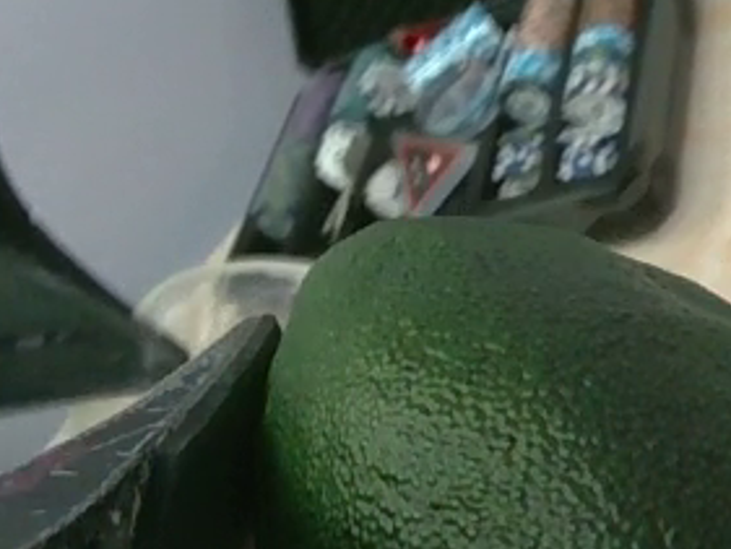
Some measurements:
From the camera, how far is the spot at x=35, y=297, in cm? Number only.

40.3

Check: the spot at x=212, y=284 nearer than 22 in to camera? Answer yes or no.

No

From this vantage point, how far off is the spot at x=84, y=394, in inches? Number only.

16.4

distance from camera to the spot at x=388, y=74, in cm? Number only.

80.4

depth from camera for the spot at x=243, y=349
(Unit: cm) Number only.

13.2

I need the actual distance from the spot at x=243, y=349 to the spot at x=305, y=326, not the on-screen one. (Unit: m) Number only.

0.014

